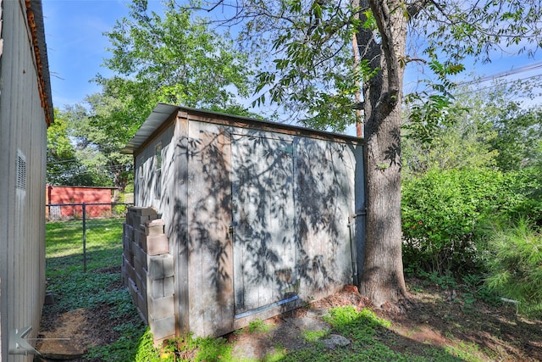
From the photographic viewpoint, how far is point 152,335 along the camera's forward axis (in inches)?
103

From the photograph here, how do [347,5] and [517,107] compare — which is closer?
[347,5]

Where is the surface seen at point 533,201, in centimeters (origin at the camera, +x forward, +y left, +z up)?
(344, -351, -27)

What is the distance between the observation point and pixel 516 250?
2393 mm

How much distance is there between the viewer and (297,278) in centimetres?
347

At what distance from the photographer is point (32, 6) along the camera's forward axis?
205cm

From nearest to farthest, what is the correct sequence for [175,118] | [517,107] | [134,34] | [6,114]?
[6,114]
[175,118]
[134,34]
[517,107]

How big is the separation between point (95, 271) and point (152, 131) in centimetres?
375

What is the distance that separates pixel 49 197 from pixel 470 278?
1974cm

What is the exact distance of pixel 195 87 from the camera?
9789mm

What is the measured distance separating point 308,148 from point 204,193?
1720 mm

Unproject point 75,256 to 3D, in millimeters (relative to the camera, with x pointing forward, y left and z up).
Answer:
(6777, 5157, -1991)

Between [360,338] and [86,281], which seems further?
[86,281]

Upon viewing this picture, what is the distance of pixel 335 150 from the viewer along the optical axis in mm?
4082

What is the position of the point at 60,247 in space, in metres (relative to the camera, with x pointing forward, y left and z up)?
(7.97, 6.54, -2.05)

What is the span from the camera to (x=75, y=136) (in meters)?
24.4

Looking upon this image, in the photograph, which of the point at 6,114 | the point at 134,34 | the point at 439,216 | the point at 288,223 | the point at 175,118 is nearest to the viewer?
the point at 6,114

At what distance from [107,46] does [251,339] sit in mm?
11198

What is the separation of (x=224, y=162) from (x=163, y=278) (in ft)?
4.46

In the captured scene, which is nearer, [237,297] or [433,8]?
[237,297]

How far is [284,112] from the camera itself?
5.31 meters

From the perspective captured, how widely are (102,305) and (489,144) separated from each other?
679 inches

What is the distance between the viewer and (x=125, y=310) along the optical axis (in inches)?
135
